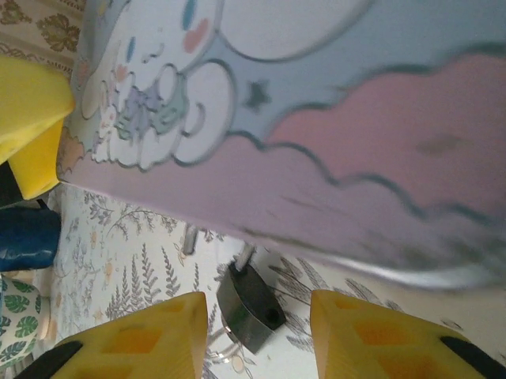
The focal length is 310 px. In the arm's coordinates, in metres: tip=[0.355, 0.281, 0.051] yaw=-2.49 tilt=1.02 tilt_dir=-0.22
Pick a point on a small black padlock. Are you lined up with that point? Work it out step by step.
Small black padlock: pixel (249, 308)
Going straight down, the gripper lands at: (327, 299)
Offset right in the image ≈ -0.023 m
Offset up in the image ≈ -0.004 m
Image right, in the arm's axes = (cos(yaw), sin(yaw)) = (cos(-2.49), sin(-2.49)) = (-0.795, -0.606)
Image up, in the arm's axes = (-sin(yaw), cos(yaw)) = (0.606, -0.795)
Move = offset right * image right + offset up * image up = -0.023 * (-0.795, -0.606) + (-0.004) * (0.606, -0.795) = (0.016, 0.017) m
New position = tip + move = (0.355, 0.281) + (0.016, 0.017) = (0.371, 0.298) m
Distance to move = sqrt(0.016^2 + 0.017^2) = 0.023 m
Lined up (within 0.02 m)? 0.023 >= 0.02, so no
